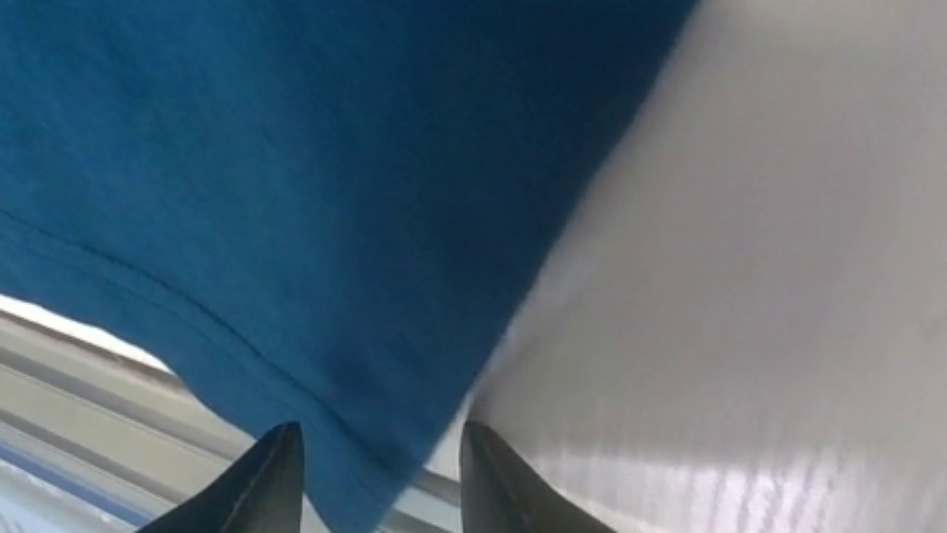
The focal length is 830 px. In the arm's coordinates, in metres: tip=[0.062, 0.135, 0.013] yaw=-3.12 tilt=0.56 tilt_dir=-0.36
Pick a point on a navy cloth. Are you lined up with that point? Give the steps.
Navy cloth: at (261, 104)
Spot straight below the gripper: (396, 420)
Error right in the picture ≈ -0.024 m
Error up in the picture ≈ 0.058 m
Picture right, in the arm's axes = (cos(yaw), sin(yaw)) = (cos(-3.12), sin(-3.12)) = (-1.000, -0.022)
Picture up, in the arm's axes = (-sin(yaw), cos(yaw)) = (0.022, -1.000)
Move = error right × picture right + error up × picture up = -0.024 × (-1.000, -0.022) + 0.058 × (0.022, -1.000) = (0.025, -0.057) m
New position = tip + move = (0.062, 0.135) + (0.025, -0.057) = (0.087, 0.078) m
Distance to move = √(0.025² + (-0.057)²) = 0.062 m
Lined up (within 0.02 m)? 0.062 ≥ 0.02, so no
